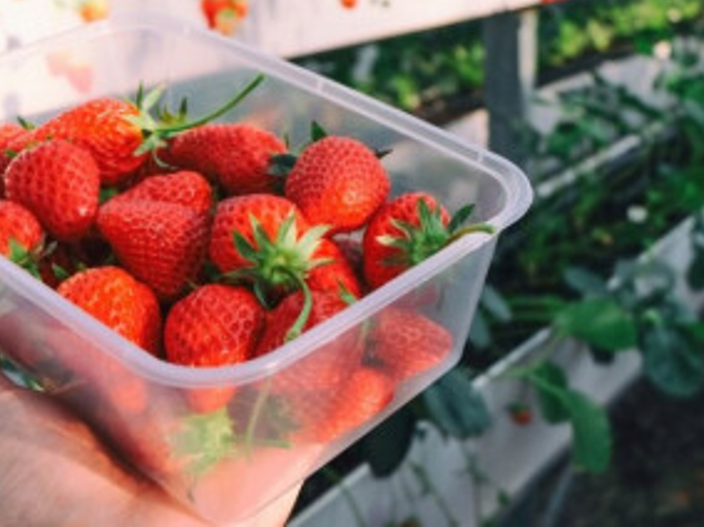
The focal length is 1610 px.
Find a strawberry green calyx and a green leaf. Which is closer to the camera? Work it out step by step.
Strawberry green calyx: pixel (177, 118), depth ≈ 51.0 cm
Green leaf: pixel (575, 416), depth ≈ 78.1 cm
Comparison: 51.0 < 78.1
Closer to the camera: strawberry green calyx
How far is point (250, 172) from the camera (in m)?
0.51
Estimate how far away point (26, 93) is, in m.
0.55
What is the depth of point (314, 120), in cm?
52.5
